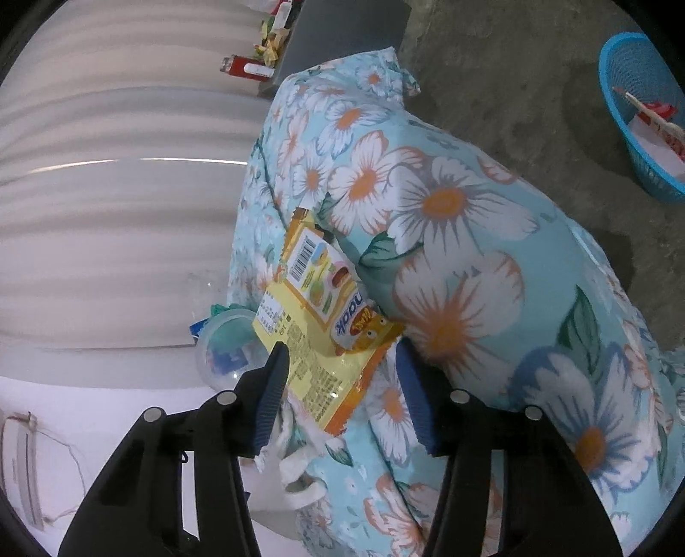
The point at [174, 113] and the point at [478, 311]: which one is nearer to the camera?
the point at [478, 311]
Can you tell how far the point at [416, 253] is from the camera? I need it in inches.
approximately 4.3 in
In this photo, does the point at [458, 396] lie less than 2 in from the point the shot was taken from?
no
Tell which is farther away: the point at [126, 323] or the point at [545, 229].
the point at [126, 323]
Checking: how far is the point at [483, 297] from my camera right now? I need it in inches.
approximately 3.2 in
If you measured straight from the point at [416, 253] to the point at [545, 229] with a ruler, what would you get? I need it in inches.
approximately 2.2 in
Measure the point at [478, 311] to the point at [126, 323], straight line. I need it in inches.
approximately 63.8 in
